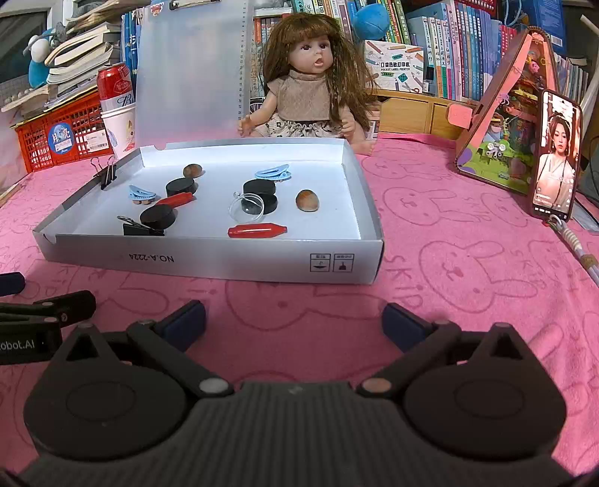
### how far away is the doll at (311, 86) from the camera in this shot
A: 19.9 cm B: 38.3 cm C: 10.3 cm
B

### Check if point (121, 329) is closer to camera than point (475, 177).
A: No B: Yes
B

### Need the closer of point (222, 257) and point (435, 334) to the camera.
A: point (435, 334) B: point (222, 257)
A

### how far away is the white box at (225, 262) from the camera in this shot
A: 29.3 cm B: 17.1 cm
B

